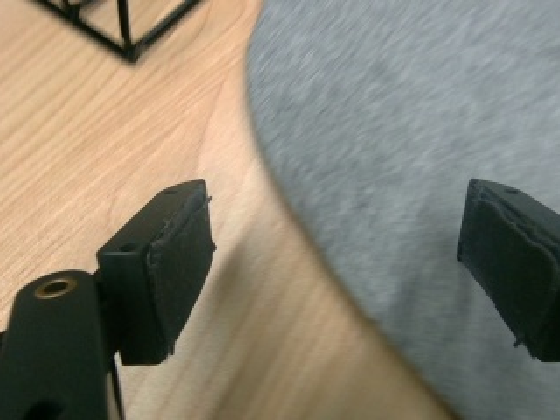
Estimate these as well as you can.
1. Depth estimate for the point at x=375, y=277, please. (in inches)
Estimated at 4.3 inches.
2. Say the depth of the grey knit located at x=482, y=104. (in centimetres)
12.8 centimetres, roughly.
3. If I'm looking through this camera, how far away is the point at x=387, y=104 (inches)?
Maybe 5.1 inches.
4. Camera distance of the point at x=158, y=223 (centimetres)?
7.6 centimetres.
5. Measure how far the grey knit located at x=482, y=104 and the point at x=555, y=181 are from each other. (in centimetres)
My estimate is 3.6 centimetres.
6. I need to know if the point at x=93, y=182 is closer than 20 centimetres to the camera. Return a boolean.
true
